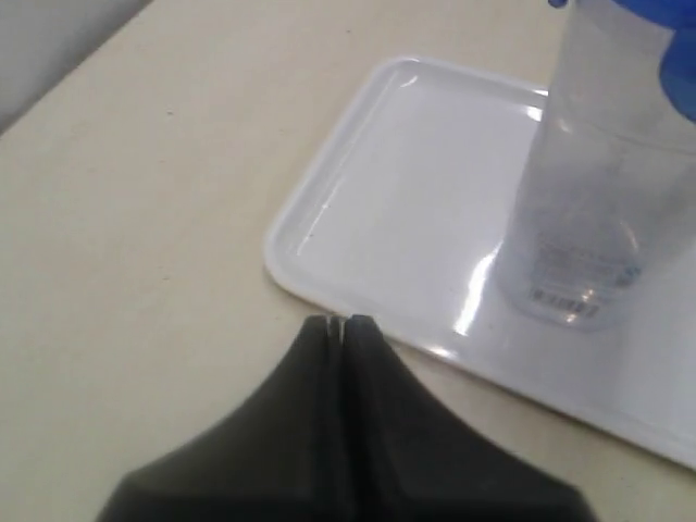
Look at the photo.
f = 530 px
Measured from the camera, the closer of the point at x=188, y=323 and the point at x=556, y=423 is the point at x=556, y=423.
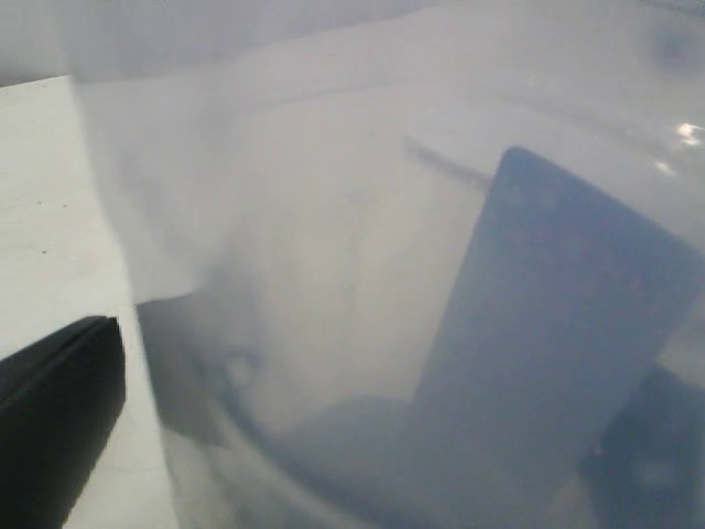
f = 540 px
Measured from the camera, the closer of the point at x=373, y=47 and the point at x=127, y=500 is the point at x=127, y=500.
